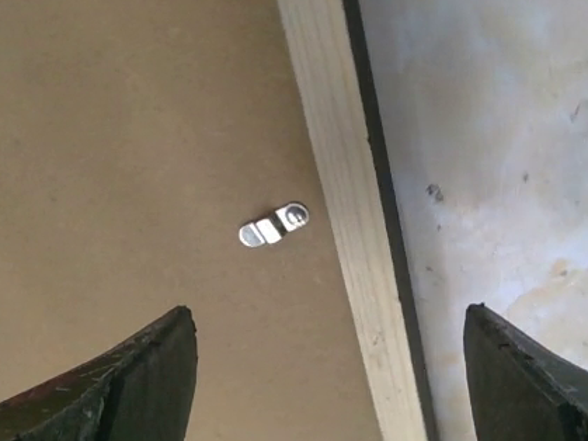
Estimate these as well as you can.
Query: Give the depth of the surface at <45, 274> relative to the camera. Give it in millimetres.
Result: 221 mm.
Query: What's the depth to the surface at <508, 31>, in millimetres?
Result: 150 mm.
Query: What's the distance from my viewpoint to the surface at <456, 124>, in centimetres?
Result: 16 cm.
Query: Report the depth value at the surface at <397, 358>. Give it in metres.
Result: 0.18 m.
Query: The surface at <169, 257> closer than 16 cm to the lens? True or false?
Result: False.
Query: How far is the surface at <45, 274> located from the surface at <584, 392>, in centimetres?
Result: 19 cm.
